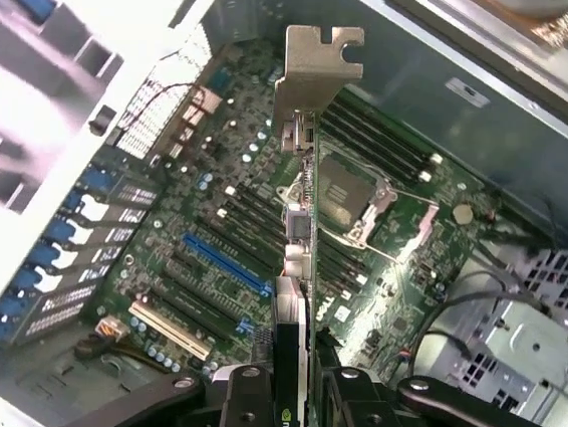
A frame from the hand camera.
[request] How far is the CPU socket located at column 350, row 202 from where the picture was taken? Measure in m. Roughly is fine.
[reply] 0.39
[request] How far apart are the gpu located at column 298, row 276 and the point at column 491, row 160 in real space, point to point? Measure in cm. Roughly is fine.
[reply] 27
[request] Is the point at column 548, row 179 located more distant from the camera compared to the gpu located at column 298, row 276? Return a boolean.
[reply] true
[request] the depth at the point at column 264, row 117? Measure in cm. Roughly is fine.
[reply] 39
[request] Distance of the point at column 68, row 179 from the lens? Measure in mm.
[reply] 232
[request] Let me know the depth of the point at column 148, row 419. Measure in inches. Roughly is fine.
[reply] 3
